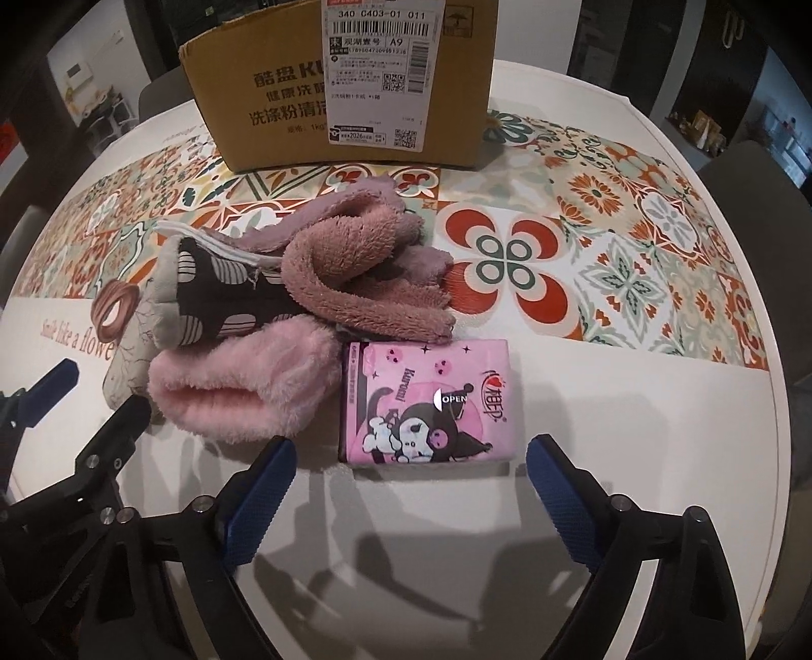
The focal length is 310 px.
[request] To tow the cardboard box at (x=260, y=120) toward the nearer side edge of the picture, do you pull it left?
[reply] yes
[request] Moving the cardboard box at (x=260, y=120) away from the photo's centre by pulling: which side is the puller on, right or left?
[reply] left
